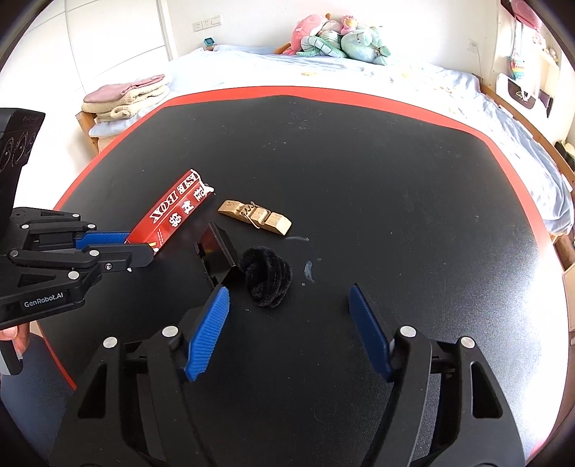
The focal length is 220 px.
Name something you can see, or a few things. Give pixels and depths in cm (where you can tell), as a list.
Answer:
- white wall (251, 18)
- bed (359, 77): 62.3 cm

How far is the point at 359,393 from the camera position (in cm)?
8.8

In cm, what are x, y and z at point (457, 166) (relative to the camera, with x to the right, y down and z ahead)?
(19.9, -7.8, 19.4)

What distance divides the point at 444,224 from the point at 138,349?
21.1 centimetres

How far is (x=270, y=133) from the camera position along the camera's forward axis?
0.783 ft

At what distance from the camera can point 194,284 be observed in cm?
13.3

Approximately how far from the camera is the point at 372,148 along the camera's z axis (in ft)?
0.698

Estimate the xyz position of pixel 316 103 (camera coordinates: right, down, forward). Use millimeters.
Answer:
(45, -197, 294)

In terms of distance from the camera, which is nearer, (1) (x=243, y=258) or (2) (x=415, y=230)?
(1) (x=243, y=258)

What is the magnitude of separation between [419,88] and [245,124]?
0.778 m

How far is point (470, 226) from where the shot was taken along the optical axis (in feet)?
0.473

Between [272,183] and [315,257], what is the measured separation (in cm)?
7.9

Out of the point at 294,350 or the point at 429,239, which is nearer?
the point at 294,350

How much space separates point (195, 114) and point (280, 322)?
34.8cm

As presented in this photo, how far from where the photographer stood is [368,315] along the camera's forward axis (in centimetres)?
8.3

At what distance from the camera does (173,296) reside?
0.128 meters

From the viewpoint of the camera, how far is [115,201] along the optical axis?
194mm
